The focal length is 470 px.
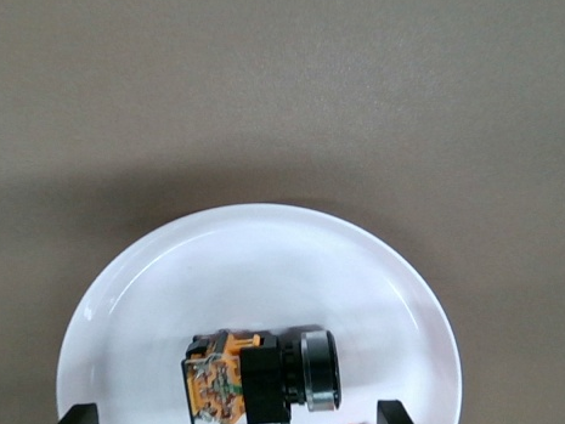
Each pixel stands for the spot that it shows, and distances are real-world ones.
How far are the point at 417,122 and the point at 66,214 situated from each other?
0.17 metres

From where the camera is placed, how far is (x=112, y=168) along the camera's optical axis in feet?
0.69

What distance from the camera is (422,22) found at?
209mm

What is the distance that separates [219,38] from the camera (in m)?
0.21

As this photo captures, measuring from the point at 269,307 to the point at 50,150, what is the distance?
0.12m

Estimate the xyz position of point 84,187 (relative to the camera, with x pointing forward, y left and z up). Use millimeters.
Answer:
(212, 90, 11)

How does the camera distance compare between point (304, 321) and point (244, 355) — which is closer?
point (244, 355)

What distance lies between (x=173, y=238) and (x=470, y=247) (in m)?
0.14

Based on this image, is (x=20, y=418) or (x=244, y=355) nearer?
(x=244, y=355)

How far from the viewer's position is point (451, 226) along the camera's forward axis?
8.75 inches

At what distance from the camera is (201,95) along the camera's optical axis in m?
0.21

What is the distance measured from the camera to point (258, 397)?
0.650ft

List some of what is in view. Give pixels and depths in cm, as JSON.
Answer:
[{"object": "plate", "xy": [242, 267], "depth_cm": 21.6}, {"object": "switch", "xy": [260, 378], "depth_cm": 19.8}]

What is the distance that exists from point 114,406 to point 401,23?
0.724 feet

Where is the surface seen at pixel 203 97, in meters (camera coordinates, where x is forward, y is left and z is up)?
(0.209, 0.035, 0.050)

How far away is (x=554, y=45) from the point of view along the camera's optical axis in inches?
8.38

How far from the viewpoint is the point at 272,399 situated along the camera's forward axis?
0.650 feet
